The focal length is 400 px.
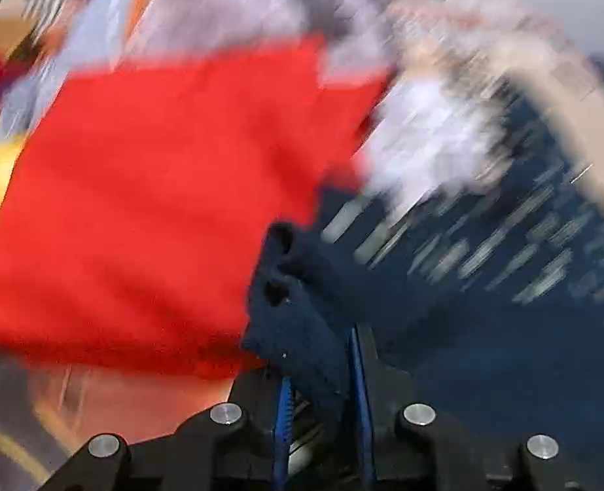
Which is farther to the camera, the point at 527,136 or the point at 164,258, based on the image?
the point at 527,136

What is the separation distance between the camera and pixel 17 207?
19.3 centimetres

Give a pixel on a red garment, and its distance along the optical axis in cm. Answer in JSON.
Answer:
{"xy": [167, 207], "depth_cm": 21.5}

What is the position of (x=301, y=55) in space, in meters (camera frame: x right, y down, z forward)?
(-0.002, -0.142, 0.279)

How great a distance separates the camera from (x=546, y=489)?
52 mm

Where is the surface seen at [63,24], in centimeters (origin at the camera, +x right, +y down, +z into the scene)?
(-46.9, -42.0, 59.0)

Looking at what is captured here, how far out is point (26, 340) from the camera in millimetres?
168

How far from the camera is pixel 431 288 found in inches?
7.77

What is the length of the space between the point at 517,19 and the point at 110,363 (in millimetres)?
714

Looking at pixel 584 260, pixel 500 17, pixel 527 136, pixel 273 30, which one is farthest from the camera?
pixel 500 17

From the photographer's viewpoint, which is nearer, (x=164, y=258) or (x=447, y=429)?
(x=447, y=429)

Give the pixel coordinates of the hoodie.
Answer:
(304, 312)

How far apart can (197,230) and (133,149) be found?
3.24 inches

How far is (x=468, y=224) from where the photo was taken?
0.233 m

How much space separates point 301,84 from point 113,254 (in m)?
0.162

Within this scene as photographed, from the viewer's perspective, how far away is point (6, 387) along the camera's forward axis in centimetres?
16.1

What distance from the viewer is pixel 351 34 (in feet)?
1.366

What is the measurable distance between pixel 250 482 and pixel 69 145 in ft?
0.808

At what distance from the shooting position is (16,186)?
202 millimetres
